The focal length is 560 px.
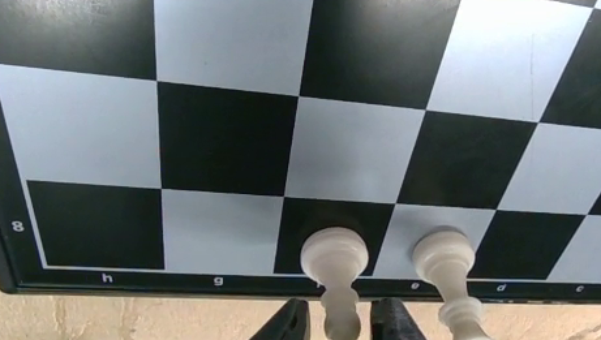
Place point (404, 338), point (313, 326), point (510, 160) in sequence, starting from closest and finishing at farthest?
point (404, 338) → point (510, 160) → point (313, 326)

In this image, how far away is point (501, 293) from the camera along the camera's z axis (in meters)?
0.187

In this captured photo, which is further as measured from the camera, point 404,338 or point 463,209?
point 463,209

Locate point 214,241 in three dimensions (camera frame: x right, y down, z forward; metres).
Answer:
(-0.024, 0.021, 0.163)

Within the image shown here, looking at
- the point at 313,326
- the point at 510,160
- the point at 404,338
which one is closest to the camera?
the point at 404,338

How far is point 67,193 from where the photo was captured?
150 mm

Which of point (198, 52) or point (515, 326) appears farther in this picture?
point (515, 326)

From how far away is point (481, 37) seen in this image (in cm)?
12.6

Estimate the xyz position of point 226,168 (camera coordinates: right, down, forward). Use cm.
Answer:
(-1.8, 0.0, 14.7)

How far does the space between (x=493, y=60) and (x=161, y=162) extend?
84mm

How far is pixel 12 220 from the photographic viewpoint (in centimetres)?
15.4

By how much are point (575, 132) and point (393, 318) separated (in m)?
0.073

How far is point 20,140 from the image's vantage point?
0.139 metres

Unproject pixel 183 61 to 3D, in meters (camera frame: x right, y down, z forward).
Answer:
(-0.025, -0.023, 0.128)

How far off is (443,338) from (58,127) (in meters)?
0.170

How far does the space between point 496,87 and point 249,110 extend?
2.36 inches

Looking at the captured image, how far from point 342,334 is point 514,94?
0.075 m

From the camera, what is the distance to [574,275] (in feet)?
0.603

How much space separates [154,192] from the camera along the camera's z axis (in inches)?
5.93

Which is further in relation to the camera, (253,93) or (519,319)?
(519,319)

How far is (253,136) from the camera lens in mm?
141

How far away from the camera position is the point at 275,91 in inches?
5.24
